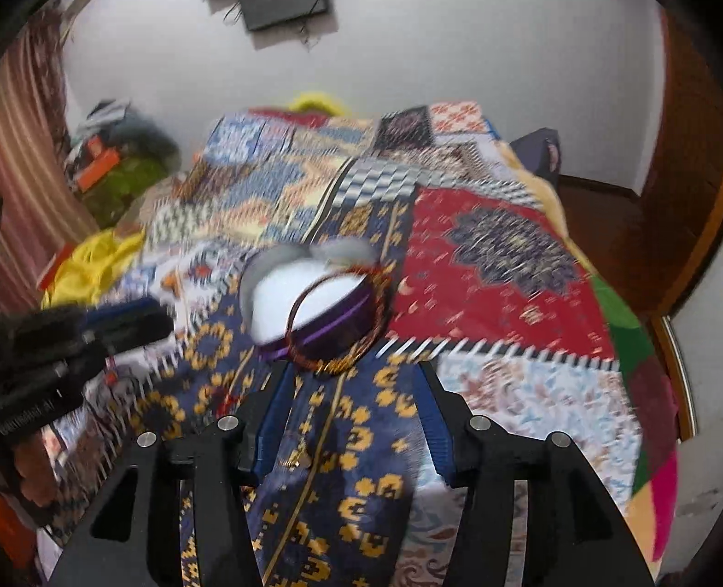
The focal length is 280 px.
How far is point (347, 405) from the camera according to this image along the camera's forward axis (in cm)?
14.3

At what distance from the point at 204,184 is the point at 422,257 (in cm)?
51.3

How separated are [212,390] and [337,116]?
4.651 feet

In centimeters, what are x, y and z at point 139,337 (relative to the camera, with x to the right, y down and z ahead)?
(-10.9, 2.1, 10.8)

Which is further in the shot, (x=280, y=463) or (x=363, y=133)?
(x=363, y=133)

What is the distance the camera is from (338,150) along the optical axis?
0.52 meters

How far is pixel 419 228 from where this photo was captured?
23.7 cm

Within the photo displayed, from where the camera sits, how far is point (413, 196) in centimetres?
27.4

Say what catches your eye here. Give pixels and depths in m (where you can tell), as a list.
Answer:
- pendant (299,459): 0.127 m
- bangle (334,367)
- tin (258,280): 0.200 m

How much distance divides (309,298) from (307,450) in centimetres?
9.1

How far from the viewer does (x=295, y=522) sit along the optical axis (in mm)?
100

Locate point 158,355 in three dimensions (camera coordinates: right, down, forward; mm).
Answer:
(-158, 48, 178)

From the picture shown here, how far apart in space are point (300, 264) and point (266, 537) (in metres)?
0.18

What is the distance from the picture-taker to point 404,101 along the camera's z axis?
3.718 feet

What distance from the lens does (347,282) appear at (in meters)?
0.18

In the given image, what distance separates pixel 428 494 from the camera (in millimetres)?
100

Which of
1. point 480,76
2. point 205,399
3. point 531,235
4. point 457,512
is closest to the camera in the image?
point 457,512

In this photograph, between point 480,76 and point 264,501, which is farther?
point 480,76
